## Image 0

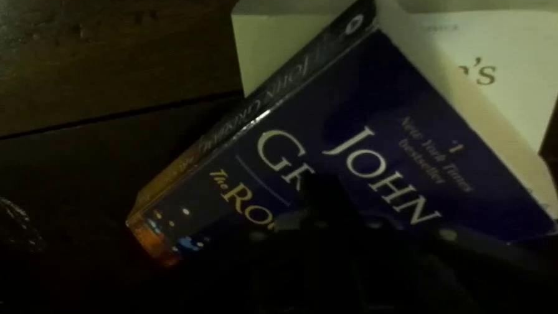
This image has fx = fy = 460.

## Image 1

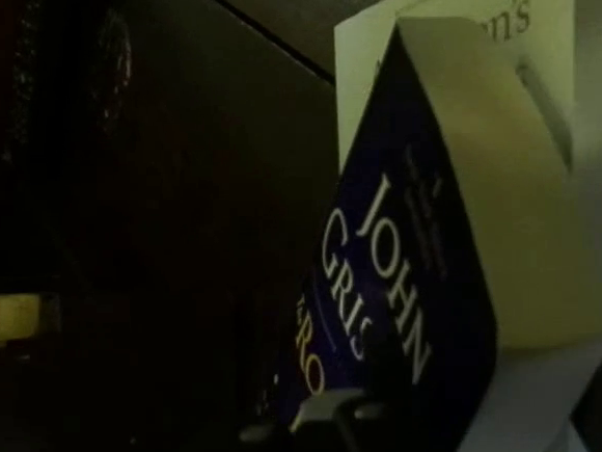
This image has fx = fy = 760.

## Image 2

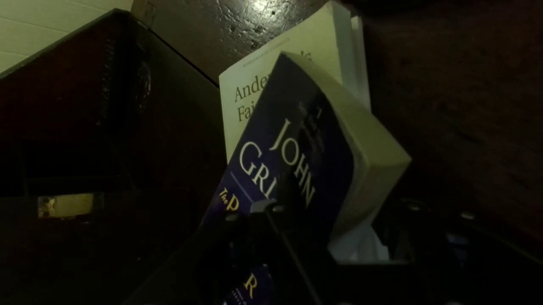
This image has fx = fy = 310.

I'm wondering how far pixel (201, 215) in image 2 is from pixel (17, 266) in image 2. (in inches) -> 6.2 in
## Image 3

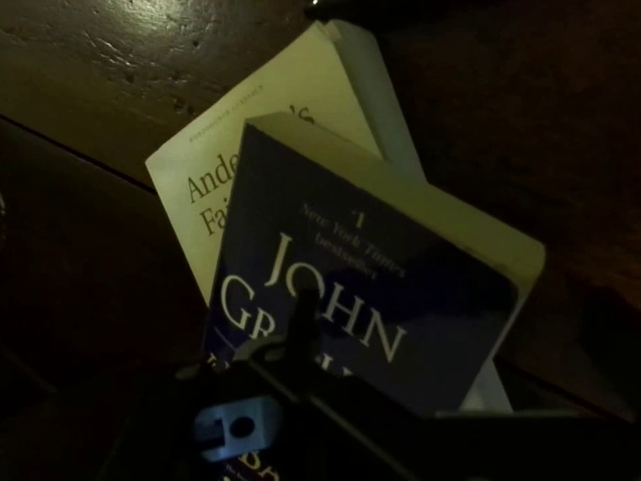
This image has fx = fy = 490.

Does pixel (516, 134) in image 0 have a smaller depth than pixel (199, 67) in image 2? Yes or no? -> yes
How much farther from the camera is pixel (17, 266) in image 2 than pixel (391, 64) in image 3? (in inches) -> 2.1 in
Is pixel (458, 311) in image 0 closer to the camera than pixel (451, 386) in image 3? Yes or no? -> yes
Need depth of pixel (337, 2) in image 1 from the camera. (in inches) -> 13.3 in
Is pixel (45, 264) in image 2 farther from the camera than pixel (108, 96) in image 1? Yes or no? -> no
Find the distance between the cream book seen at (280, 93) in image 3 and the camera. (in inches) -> 7.6 in
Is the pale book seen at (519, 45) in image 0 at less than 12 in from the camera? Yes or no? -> yes
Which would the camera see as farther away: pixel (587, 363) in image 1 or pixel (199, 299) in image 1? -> pixel (199, 299) in image 1
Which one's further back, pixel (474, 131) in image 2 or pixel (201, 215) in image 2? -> pixel (201, 215) in image 2
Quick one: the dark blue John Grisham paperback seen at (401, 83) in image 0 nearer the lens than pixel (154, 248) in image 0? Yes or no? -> yes
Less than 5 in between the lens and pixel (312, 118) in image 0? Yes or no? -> no
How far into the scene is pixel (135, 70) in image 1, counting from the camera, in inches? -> 19.5 in
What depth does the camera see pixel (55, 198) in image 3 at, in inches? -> 14.5 in
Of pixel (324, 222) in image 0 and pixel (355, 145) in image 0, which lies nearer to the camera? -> pixel (324, 222) in image 0
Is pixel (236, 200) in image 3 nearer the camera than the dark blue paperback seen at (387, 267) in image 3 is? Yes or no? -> no
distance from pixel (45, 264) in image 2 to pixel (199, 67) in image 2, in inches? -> 9.3 in
